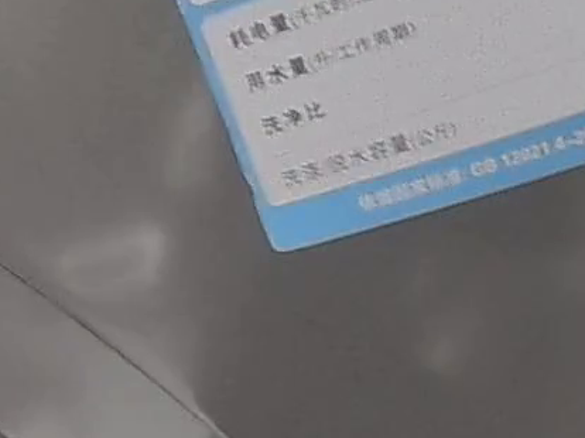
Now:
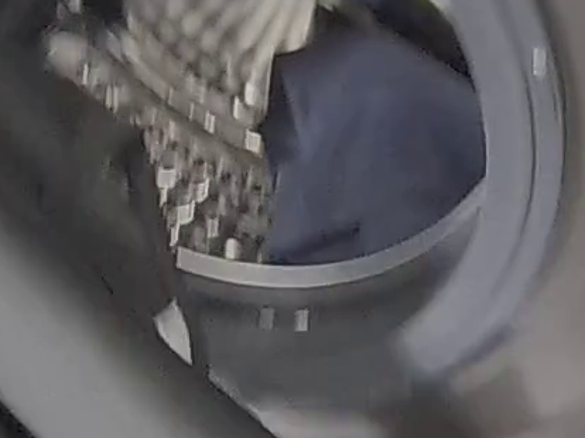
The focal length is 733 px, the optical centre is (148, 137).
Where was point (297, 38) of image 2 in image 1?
out of view
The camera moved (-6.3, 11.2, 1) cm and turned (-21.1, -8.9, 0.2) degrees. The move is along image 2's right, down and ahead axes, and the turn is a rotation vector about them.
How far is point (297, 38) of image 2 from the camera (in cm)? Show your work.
Match in image 1: out of view, so can't triangulate
Depth by eye ≈ 55.7 cm
